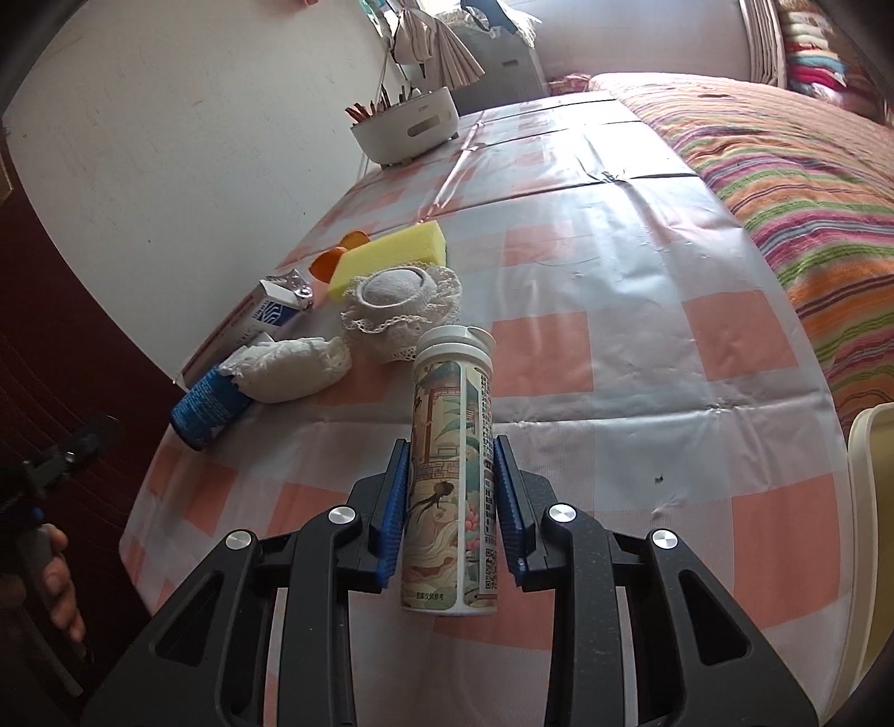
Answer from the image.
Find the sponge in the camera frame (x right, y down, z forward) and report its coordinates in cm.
(-2.2, -9.1, 24.5)
